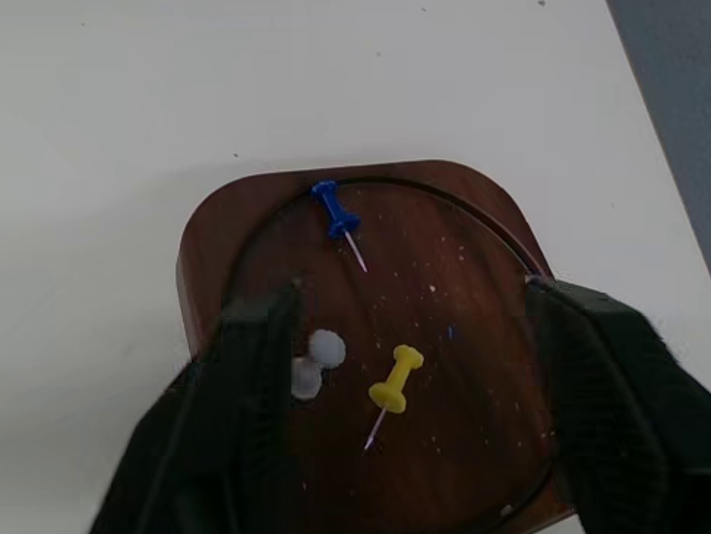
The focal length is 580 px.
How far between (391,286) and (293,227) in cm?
2.8

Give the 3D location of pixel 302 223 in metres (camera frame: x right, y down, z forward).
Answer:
(-0.013, -0.011, 0.140)

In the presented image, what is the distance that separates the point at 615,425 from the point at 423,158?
0.397ft

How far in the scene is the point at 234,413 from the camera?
0.219ft

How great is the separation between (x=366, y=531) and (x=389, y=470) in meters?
0.013

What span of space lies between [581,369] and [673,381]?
0.013 meters

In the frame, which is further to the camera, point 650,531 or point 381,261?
point 381,261

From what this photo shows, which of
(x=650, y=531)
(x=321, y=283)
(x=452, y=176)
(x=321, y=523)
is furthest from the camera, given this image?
(x=452, y=176)

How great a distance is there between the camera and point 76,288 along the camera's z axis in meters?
0.123

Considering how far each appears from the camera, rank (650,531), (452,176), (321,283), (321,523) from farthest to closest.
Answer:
(452,176)
(321,283)
(321,523)
(650,531)

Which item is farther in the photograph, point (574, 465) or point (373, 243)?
point (373, 243)

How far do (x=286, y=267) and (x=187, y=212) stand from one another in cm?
2.8

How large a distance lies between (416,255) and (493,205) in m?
0.032

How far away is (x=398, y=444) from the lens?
0.124m

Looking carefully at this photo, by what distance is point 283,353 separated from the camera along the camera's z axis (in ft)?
0.287

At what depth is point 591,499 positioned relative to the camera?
7.7cm

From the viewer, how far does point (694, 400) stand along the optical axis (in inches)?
2.57

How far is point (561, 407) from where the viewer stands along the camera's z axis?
3.47 inches

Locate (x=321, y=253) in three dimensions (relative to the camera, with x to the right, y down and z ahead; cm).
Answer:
(-0.8, -0.3, 13.8)

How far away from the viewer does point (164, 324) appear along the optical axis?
0.125 m

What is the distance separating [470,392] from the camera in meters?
0.136

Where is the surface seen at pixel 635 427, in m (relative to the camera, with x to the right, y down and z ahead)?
(0.031, 0.018, 0.064)
